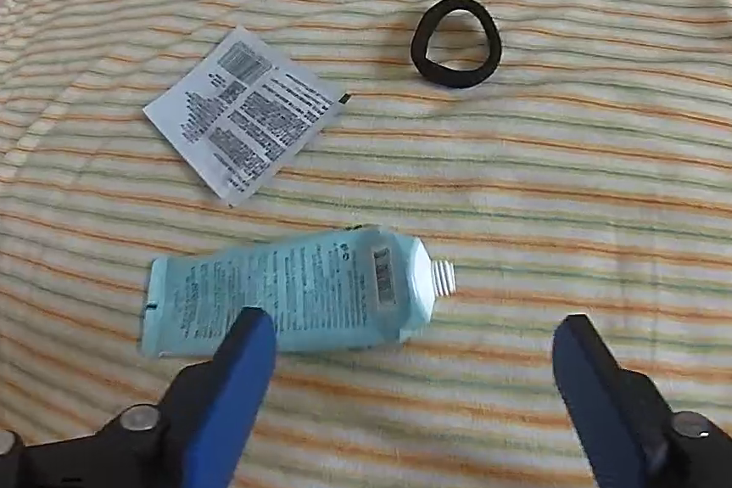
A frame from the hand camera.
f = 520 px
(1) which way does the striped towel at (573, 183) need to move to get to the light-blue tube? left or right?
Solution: left
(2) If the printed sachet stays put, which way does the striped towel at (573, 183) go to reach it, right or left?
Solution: left
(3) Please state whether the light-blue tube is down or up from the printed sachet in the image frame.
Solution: down
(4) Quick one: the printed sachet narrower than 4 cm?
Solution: no
